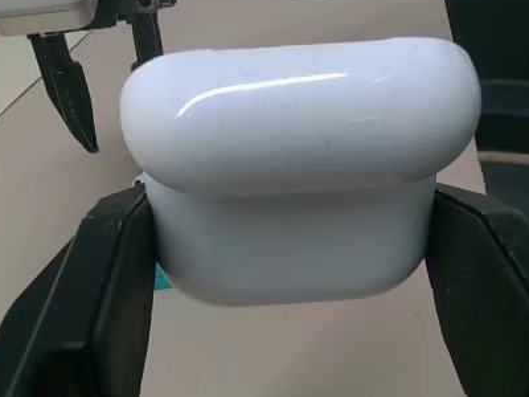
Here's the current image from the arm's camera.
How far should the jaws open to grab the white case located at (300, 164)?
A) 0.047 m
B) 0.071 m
A) 0.047 m

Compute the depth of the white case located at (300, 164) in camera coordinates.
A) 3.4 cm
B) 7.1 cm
B) 7.1 cm

